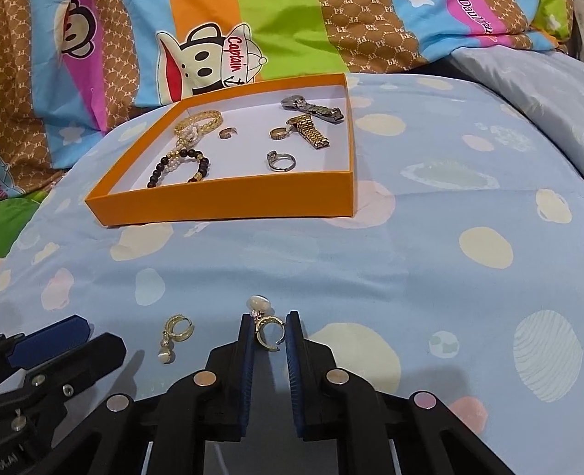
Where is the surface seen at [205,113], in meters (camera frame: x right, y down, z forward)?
(-0.106, -0.157, 0.323)

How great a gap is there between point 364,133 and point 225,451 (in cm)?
24.7

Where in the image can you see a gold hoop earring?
(269, 331)

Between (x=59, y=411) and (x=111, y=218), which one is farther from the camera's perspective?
(x=111, y=218)

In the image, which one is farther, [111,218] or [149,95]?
[149,95]

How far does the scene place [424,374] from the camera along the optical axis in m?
0.100

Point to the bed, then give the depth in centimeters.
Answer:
(429, 243), 14.4 centimeters

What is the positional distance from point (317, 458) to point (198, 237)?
0.479ft

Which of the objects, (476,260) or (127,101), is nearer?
(476,260)

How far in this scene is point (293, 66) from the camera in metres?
0.442

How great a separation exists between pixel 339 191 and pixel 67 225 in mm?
280

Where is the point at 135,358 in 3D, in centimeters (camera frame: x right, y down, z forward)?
(-8.3, 6.4, 12.6)

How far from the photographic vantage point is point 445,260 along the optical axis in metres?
0.135

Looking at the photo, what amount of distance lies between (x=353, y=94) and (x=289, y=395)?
317 millimetres

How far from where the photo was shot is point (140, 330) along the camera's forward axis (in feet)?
0.452

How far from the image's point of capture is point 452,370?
97mm

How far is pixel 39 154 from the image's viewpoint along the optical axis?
1.421ft

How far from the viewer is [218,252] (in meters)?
0.167

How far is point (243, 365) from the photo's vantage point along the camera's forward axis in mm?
84
